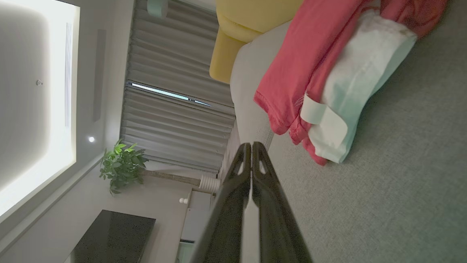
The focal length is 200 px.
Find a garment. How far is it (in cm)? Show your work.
Position in the image: (347, 64)
Edge pixels: (314, 144), (389, 20)
Size in pixels = sqrt((389 - 314)**2 + (144 - 20)**2) = 145 px
True size ~ 11.7 cm
Depth = focal length * true size / size in pixels = 200 * 11.7 / 145 = 16.1 cm
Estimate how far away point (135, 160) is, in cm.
314.8
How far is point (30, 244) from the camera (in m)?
2.03
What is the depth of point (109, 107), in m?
3.49
